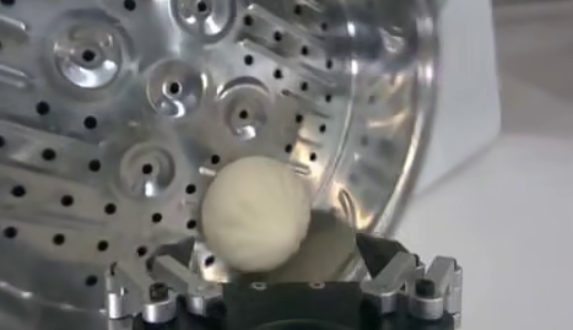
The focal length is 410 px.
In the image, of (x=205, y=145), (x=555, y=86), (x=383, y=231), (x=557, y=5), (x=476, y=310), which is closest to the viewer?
(x=205, y=145)

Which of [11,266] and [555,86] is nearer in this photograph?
[11,266]

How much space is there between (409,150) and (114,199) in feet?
0.634

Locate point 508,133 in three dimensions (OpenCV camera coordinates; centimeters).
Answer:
(39.2, -5.7, 73.8)

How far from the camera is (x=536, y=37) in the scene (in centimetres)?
110.0

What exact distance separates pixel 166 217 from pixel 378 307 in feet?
0.478

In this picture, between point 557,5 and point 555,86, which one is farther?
point 557,5

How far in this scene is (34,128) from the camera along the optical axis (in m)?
0.200

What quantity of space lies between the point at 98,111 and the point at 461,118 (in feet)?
1.896

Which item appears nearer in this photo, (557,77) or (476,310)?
(476,310)

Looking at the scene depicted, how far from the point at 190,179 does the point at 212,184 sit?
0.056ft

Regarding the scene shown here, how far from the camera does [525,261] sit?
499 millimetres

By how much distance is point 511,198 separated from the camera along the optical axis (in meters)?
0.596

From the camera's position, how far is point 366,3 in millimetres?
277

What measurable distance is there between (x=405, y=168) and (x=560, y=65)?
850 millimetres

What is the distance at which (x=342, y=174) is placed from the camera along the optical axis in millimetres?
304

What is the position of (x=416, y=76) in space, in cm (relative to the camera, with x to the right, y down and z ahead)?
(8.5, -5.8, 26.9)

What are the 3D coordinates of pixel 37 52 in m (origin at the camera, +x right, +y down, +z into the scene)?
(-0.126, -0.057, 0.193)

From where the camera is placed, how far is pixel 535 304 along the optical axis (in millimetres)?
449

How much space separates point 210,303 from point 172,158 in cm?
11.7

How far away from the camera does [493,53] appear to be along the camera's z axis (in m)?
0.666

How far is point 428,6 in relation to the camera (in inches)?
9.63

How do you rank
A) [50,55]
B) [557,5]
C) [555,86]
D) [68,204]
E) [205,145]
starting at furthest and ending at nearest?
[557,5]
[555,86]
[205,145]
[68,204]
[50,55]
